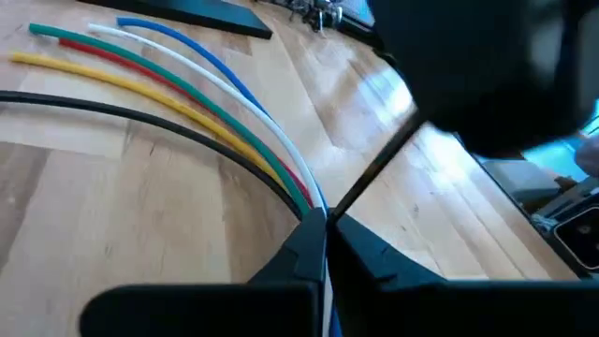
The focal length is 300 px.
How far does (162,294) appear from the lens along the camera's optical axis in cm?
3.5

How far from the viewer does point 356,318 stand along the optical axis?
7.0 centimetres

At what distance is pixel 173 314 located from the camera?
0.036 m

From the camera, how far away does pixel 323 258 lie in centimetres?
6.9

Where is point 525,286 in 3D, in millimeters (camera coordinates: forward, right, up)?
(36, 27, -14)

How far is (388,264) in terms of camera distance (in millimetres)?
66

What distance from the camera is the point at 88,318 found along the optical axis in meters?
0.036

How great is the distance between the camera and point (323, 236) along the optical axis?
8.0cm

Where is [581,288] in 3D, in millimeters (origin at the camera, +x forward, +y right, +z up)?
(36, 33, -14)

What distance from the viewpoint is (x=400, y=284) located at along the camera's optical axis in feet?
0.190

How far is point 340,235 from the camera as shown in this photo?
8.3 centimetres

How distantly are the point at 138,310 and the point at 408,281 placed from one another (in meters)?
0.047

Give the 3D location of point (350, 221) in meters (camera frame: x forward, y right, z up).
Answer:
(0.092, 0.015, -0.015)
